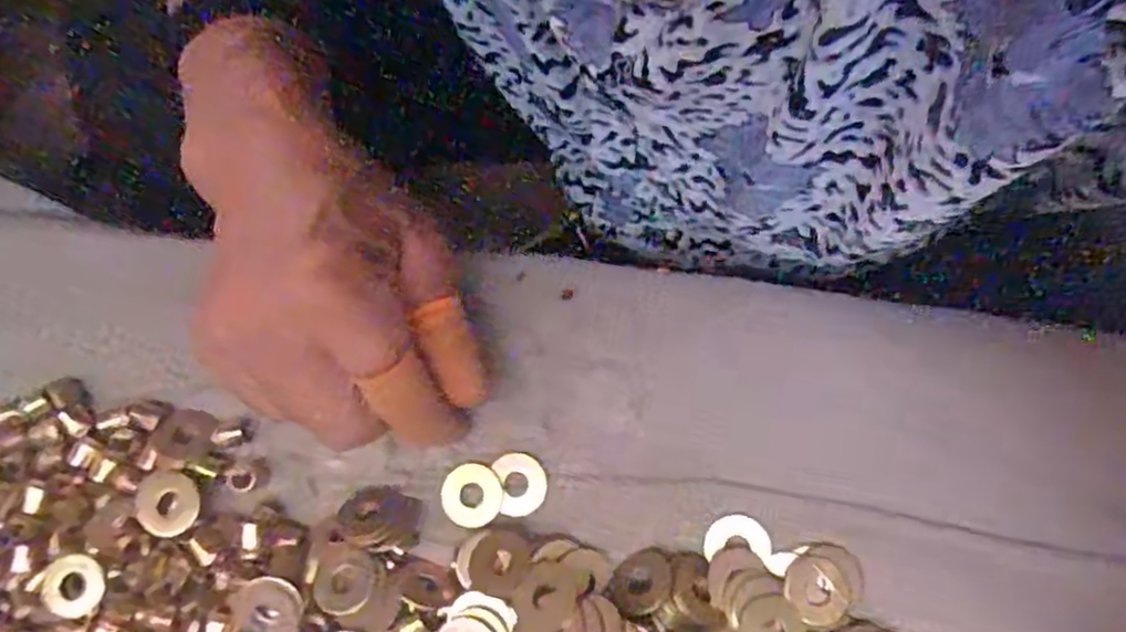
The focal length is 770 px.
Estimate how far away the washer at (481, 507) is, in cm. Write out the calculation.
Edges: (472, 462), (472, 528)
True span: about 2.3 cm
Span in the image = 528 - 462 = 66 px
Distance = focal length * true span / span in the image = 770 * 2.3 / 66 = 26.8 cm
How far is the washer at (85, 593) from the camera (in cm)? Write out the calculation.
Edges: (39, 586), (105, 586)
True span: about 2.2 cm
Span in the image = 105 - 39 = 66 px
Distance = focal length * true span / span in the image = 770 * 2.2 / 66 = 25.7 cm
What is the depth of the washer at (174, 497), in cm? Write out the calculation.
Edges: (134, 504), (200, 504)
True span: about 2.3 cm
Span in the image = 200 - 134 = 66 px
Distance = focal length * true span / span in the image = 770 * 2.3 / 66 = 26.8 cm
